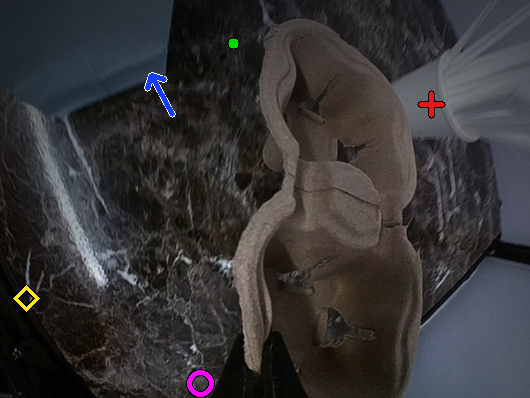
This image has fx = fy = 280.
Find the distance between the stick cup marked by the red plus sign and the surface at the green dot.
around 0.194 m
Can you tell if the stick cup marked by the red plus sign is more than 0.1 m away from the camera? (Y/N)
Y
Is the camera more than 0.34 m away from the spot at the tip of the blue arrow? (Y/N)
N
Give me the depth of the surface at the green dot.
around 0.246 m
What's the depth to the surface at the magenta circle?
around 0.254 m
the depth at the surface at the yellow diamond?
around 0.196 m
